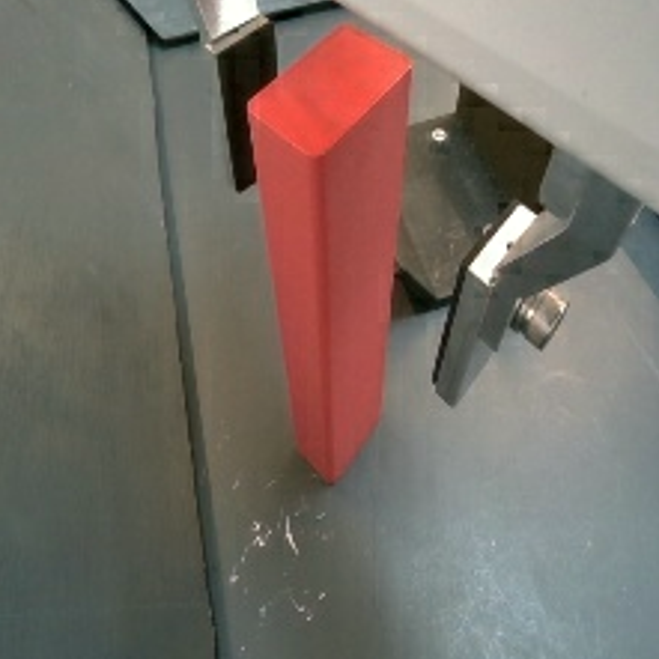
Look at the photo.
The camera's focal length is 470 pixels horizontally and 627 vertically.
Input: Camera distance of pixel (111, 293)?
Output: I'd say 0.244 m.
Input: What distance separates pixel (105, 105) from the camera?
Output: The camera is 0.322 m from pixel (105, 105).
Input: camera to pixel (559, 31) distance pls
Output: It's 0.065 m away.
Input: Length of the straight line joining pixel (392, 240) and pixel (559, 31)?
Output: The distance is about 0.098 m.
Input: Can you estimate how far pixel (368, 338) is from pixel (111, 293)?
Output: It comes to 0.144 m.
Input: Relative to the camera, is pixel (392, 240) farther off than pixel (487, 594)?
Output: no
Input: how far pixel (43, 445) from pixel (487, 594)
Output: My estimate is 0.194 m.
